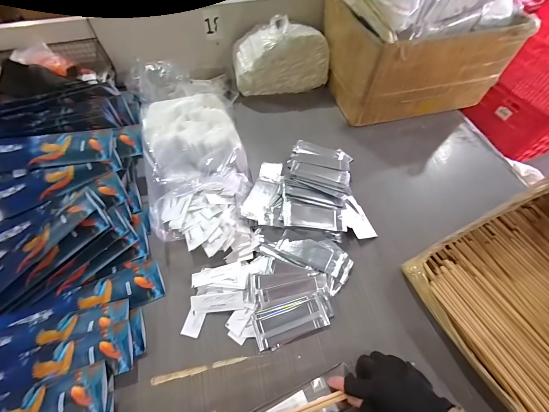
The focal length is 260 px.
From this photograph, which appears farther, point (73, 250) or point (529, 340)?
point (73, 250)

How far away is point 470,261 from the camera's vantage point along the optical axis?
1.485 feet

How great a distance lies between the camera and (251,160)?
0.671 meters

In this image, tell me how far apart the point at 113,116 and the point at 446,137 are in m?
0.838

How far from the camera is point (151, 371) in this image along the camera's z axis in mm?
400

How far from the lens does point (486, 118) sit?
143.6cm

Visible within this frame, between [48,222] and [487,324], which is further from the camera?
[48,222]

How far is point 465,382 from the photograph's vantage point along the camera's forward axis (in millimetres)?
394

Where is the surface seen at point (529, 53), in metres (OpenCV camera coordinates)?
(1.125, -0.670, 1.133)

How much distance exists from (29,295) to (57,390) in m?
0.176

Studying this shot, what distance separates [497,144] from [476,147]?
1104mm

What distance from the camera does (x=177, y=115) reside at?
58.8cm

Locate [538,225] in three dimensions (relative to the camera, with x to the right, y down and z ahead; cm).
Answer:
(45.5, 3.4, 44.0)

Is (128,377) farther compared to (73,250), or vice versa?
(73,250)

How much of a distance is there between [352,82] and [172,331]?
2.200ft

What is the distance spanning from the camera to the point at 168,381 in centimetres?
39.5

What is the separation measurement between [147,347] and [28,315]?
219 mm

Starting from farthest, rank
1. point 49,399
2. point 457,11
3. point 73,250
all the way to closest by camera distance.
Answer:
point 457,11 → point 73,250 → point 49,399

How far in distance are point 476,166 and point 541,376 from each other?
1.524ft

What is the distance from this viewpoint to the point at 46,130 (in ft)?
1.792

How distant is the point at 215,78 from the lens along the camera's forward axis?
740 mm

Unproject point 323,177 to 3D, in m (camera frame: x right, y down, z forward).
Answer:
(0.108, -0.062, 0.560)

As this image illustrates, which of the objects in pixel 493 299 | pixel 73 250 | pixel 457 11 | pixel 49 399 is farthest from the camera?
pixel 457 11
